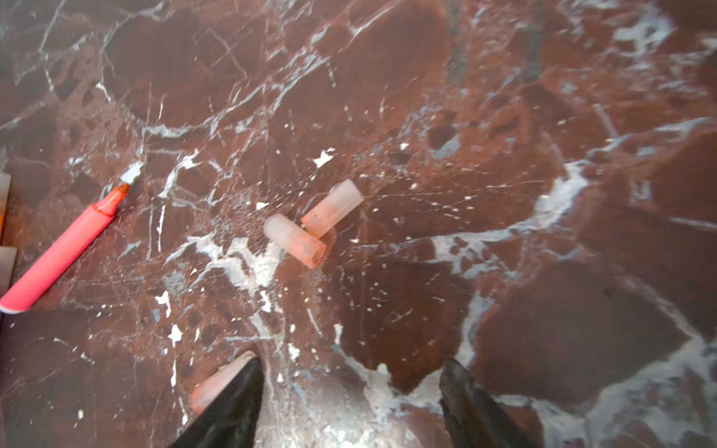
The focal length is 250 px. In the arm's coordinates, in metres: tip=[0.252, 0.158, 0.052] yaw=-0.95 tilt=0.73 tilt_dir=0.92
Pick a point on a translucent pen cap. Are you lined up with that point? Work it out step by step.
Translucent pen cap: pixel (344, 196)
Going straight down, the gripper lands at: (367, 344)
Offset right in the image: about -0.009 m
Offset up in the image: about 0.077 m
Image right, in the arm's axes = (cos(yaw), sin(yaw)) = (cos(-0.95), sin(-0.95)) = (0.582, -0.813)
Image up, in the arm's axes = (-sin(yaw), cos(yaw)) = (0.813, 0.582)
Move = offset right * image right + offset up * image up = -0.009 * (0.582, -0.813) + 0.077 * (0.813, 0.582) = (0.057, 0.052) m
Goal = tip + move = (0.252, 0.158) + (0.057, 0.052) = (0.309, 0.210) m
Length of the move = sqrt(0.057^2 + 0.052^2) = 0.077 m
Lined up (within 0.02 m)? 0.077 >= 0.02, so no
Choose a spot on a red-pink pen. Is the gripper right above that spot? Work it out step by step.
Red-pink pen: pixel (88, 226)
Going straight down, the gripper lands at: (367, 344)
Offset right in the image: about -0.200 m
Offset up in the image: about 0.071 m
Image right, in the arm's axes = (cos(yaw), sin(yaw)) = (cos(-0.95), sin(-0.95)) = (0.582, -0.813)
Image up, in the arm's axes = (-sin(yaw), cos(yaw)) = (0.813, 0.582)
Move = offset right * image right + offset up * image up = -0.200 * (0.582, -0.813) + 0.071 * (0.813, 0.582) = (-0.059, 0.204) m
Goal = tip + move = (0.252, 0.158) + (-0.059, 0.204) = (0.193, 0.362) m
Length of the move = sqrt((-0.059)^2 + 0.204^2) = 0.212 m
Lined up (within 0.02 m)? 0.212 >= 0.02, so no
